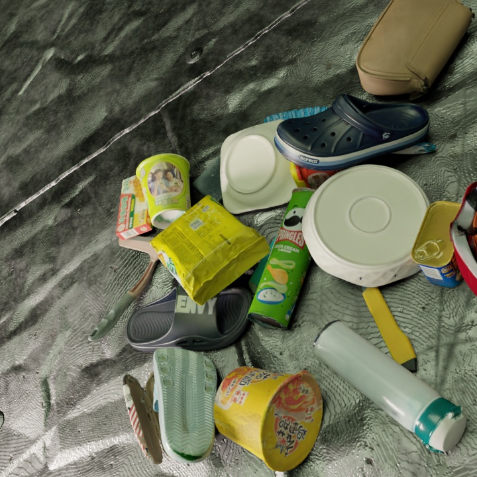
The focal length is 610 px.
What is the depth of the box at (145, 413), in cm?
101.1
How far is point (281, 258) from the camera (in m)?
0.975
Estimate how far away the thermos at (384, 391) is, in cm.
84.0
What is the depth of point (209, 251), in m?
1.032
